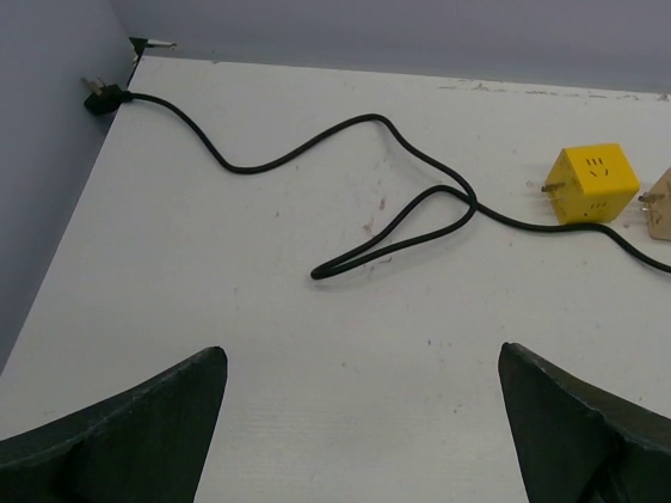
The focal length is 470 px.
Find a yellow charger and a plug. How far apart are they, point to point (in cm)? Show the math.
Yellow charger: pixel (590, 185), depth: about 43.1 cm
Plug: pixel (104, 99), depth: about 52.0 cm
Offset in the image plane: about 52.2 cm
Depth offset = 52.0 - 43.1 = 8.9 cm
Straight-line distance = sqrt(offset in the image plane^2 + depth offset^2) = sqrt(52.2^2 + 8.9^2) = 53.0 cm
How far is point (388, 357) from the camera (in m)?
0.406
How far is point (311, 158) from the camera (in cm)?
50.4
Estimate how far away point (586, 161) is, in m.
0.443
